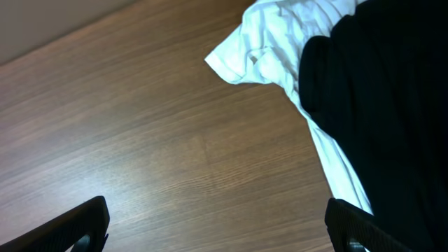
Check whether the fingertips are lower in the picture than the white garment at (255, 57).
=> yes
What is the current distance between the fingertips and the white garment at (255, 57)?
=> 316 mm
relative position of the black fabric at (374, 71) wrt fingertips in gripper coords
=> 214 mm right, then 9 mm up, then 251 mm forward
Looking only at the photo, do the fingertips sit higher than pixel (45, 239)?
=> yes
